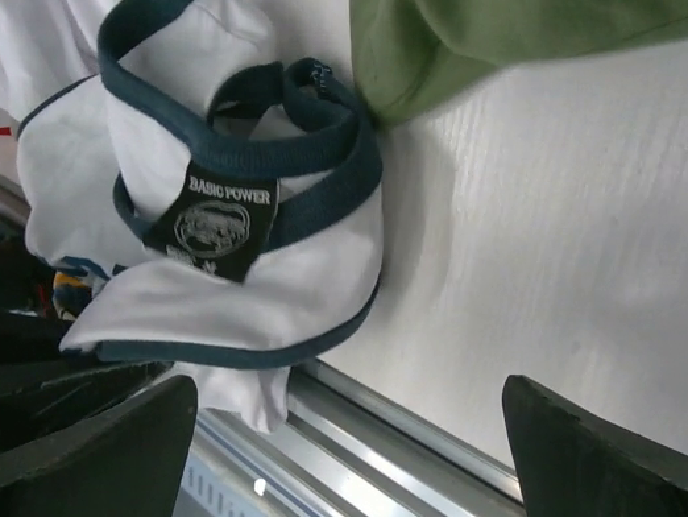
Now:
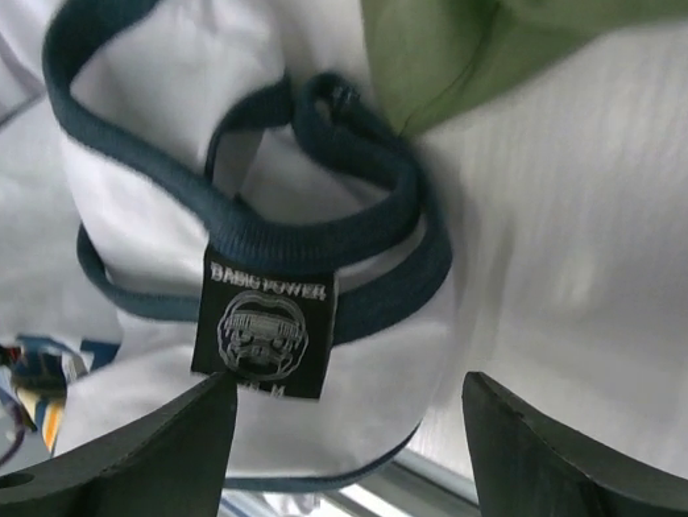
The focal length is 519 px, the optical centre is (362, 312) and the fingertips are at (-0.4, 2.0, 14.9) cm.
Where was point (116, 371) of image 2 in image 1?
[122, 276]
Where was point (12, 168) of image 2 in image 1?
[73, 123]
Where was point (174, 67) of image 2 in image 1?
[196, 51]
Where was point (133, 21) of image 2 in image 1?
[170, 17]
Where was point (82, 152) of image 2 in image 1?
[119, 104]
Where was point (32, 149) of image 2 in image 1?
[90, 109]
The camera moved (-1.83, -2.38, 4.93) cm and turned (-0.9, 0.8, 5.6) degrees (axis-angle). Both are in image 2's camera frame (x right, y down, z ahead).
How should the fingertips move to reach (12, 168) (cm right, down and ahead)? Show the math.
Match in image 1: (73, 123)
Lens distortion: small
Without the rotation = (73, 123) rotated by (0.9, -0.8, -5.6) degrees = (44, 142)
Disparity in x = 44 − 12 = 32 px
Pixels from centre = 44 − 362 = -318 px
Depth = (focal length × move right − pixels from centre × move ahead) / disparity = (519 × (-1.83) − (-318) × 4.93) / 32 = (-949.77 − (-1567.74)) / 32 = 617.97 / 32 = 19.3 cm
Right of the camera ≈ -13.2 cm
Down from the camera ≈ -5.5 cm
Offset = (right, down, depth) − fingertips = (-13.2, -5.5, 19.3) − (-0.4, 2.0, 14.9) = (-12.8, -7.5, 4.4) cm
Between the fingers? no
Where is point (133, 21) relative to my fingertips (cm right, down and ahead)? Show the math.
Match in image 1: (170, 17)
Lens distortion: too large to triangulate
Depth ≈ 15.3 cm
Right of the camera ≈ -6.9 cm
Down from the camera ≈ -8.7 cm
Offset = (right, down, depth) − fingertips = (-6.9, -8.7, 15.3) − (-0.4, 2.0, 14.9) = (-6.5, -10.7, 0.4) cm
Between the fingers? no
